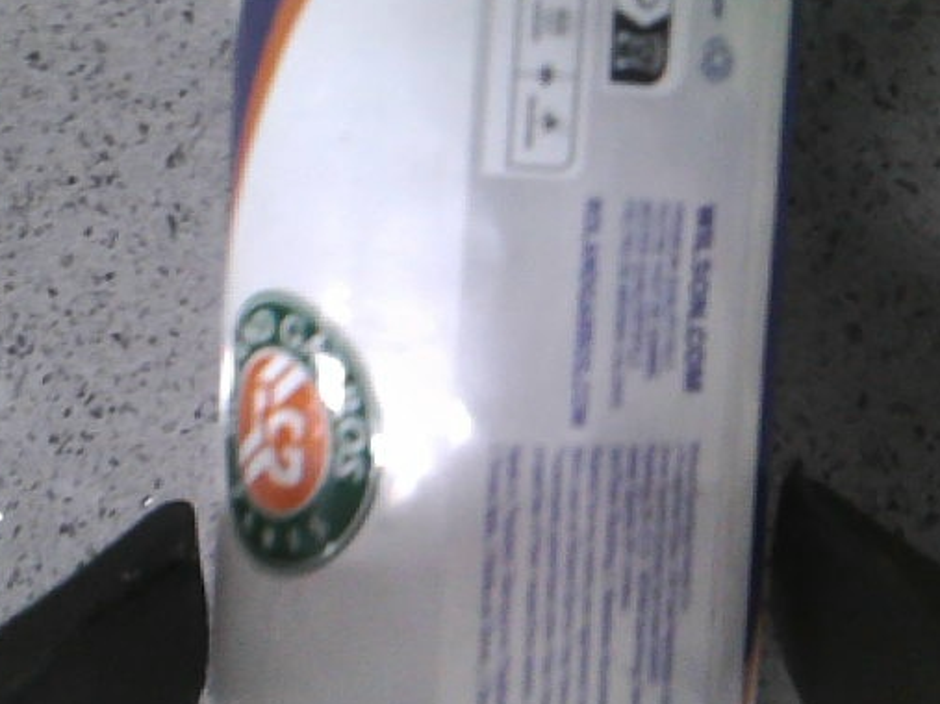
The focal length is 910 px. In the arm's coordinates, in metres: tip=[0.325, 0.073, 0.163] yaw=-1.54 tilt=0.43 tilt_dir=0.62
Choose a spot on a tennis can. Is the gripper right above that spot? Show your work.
Tennis can: at (505, 332)
Going straight down, the gripper lands at: (494, 558)
Offset right in the picture ≈ 0.009 m
Offset up in the picture ≈ 0.030 m
Picture right, in the arm's axes = (cos(yaw), sin(yaw)) = (cos(-1.54), sin(-1.54)) = (0.031, -1.000)
Picture up, in the arm's axes = (-sin(yaw), cos(yaw)) = (1.000, 0.031)
Move = offset right × picture right + offset up × picture up = 0.009 × (0.031, -1.000) + 0.030 × (1.000, 0.031) = (0.030, -0.008) m
Target = tip + move = (0.325, 0.073) + (0.030, -0.008) = (0.355, 0.065) m
Length of the move = √(0.030² + (-0.008)²) = 0.031 m
Lined up (within 0.02 m)? 0.031 ≥ 0.02, so no
